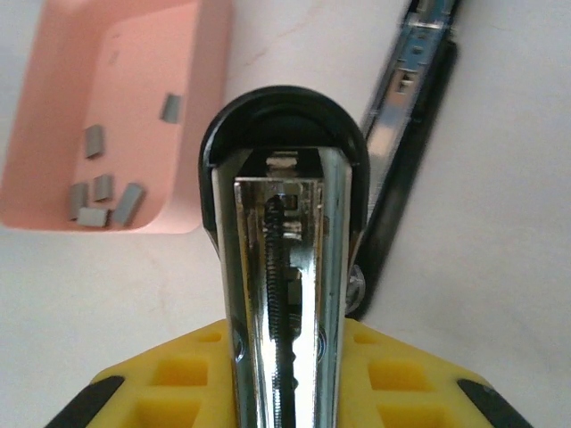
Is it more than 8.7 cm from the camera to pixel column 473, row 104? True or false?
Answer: True.
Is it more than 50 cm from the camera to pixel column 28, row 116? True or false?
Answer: False.
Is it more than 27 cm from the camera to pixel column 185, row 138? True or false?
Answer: False.
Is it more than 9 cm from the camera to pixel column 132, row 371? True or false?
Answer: False.
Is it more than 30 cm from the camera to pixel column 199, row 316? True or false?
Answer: False.
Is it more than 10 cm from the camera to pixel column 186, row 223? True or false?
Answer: True.
